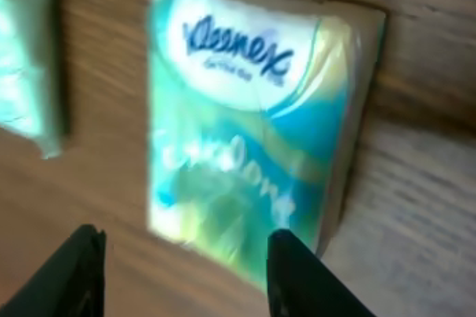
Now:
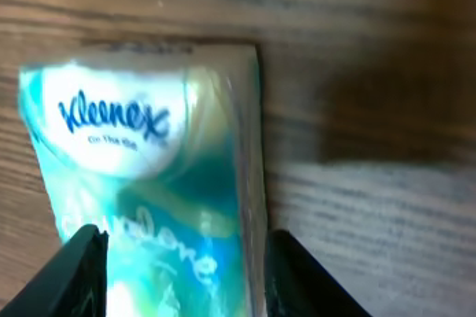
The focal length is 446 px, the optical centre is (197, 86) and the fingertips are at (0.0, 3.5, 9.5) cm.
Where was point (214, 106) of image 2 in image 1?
[339, 58]
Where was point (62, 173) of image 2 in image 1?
[170, 88]
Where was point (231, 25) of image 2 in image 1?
out of view
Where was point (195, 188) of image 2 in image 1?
[298, 130]
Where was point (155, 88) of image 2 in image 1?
[285, 28]
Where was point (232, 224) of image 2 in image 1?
[322, 173]
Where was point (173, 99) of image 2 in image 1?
[300, 42]
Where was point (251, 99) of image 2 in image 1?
[369, 63]
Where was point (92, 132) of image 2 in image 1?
[209, 57]
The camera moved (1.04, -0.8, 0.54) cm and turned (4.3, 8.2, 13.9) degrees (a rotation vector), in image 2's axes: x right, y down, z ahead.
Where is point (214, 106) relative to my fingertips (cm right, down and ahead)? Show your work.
In image 1: (339, 58)
Lens distortion: small
Without the rotation = (339, 58) rotated by (-4.3, -8.2, -13.9) degrees = (265, 67)
Disparity in x = 265 - 214 = 51 px
Pixels from centre = 265 - 197 = 68 px
Depth = (focal length × move right - pixels from centre × move ahead) / disparity = (446 × 1.04 - 68 × 0.54) / 51 = (463.84 - 36.72) / 51 = 427.12 / 51 = 8.4 cm
Right of the camera = (x - centre x) × depth / focal length = (214 - 197) × 8.4 / 446 = 0.3 cm
Down from the camera = (y - centre y) × depth / focal length = (106 - 86) × 8.4 / 446 = 0.4 cm
From the fingertips = (right, down, depth) - fingertips = (0.3, 0.4, 8.4) - (0.0, 3.5, 9.5) = (0.3, -3.1, -1.1) cm
Is that point where the fingertips would close? no
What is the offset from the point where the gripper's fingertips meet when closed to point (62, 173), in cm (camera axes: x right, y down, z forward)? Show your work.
In image 1: (170, 88)
Lens distortion: small
Without the rotation = (170, 88) rotated by (-4.3, -8.2, -13.9) degrees = (111, 136)
Disparity in x = 111 - 62 = 49 px
Pixels from centre = 111 - 197 = -86 px
Depth = (focal length × move right - pixels from centre × move ahead) / disparity = (446 × 1.04 - (-86) × 0.54) / 49 = (463.84 - (-46.44)) / 49 = 510.28 / 49 = 10.4 cm
Right of the camera = (x - centre x) × depth / focal length = (62 - 197) × 10.4 / 446 = -3.1 cm
Down from the camera = (y - centre y) × depth / focal length = (173 - 86) × 10.4 / 446 = 2.0 cm
From the fingertips = (right, down, depth) - fingertips = (-3.1, 2.0, 10.4) - (0.0, 3.5, 9.5) = (-3.1, -1.5, 0.9) cm
Is that point where the fingertips would close? maybe
